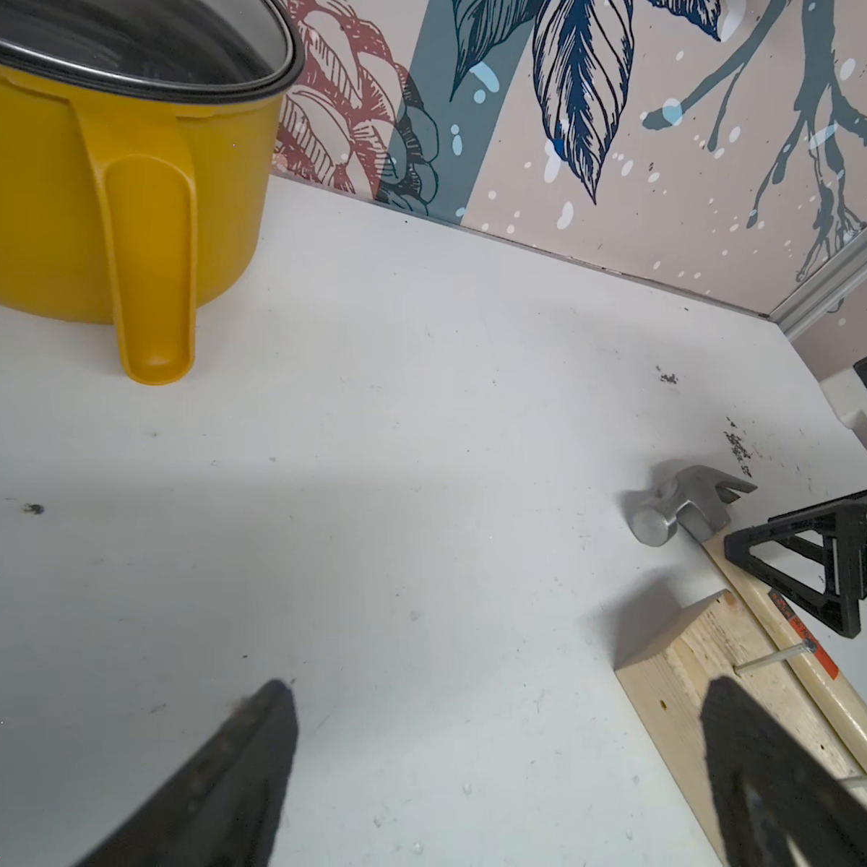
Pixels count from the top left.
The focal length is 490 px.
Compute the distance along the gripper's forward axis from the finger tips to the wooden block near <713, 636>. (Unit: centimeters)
About 12.3cm.
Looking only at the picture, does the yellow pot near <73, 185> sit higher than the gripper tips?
Yes.
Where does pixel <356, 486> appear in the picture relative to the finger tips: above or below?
Above.
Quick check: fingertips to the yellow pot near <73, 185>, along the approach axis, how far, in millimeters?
About 131mm.
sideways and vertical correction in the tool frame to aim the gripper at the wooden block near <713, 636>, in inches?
Right by 4.6in, then down by 5.0in.
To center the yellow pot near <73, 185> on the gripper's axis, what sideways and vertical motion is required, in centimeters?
Left by 15.3cm, then up by 8.1cm.
